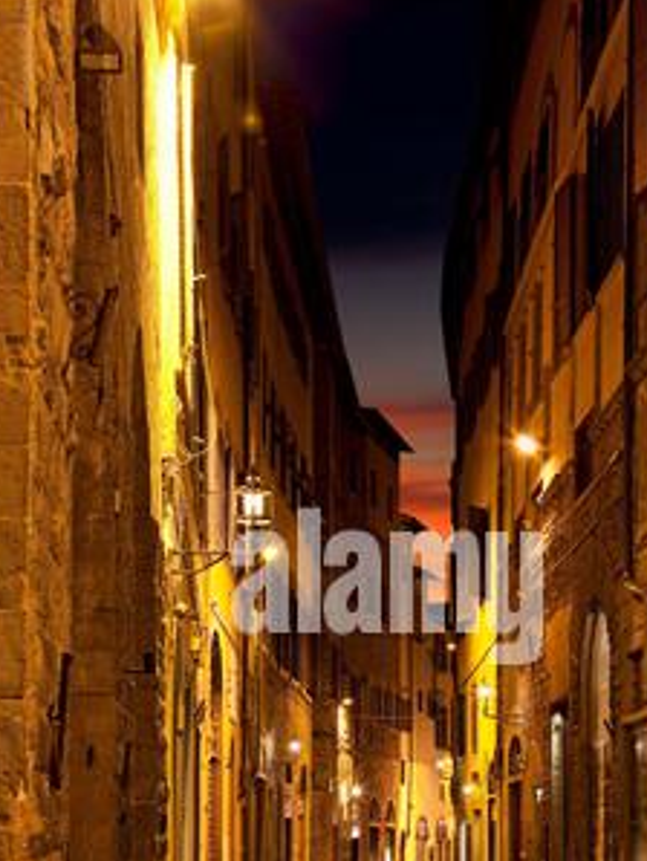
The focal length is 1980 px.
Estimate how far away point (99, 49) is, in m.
9.836
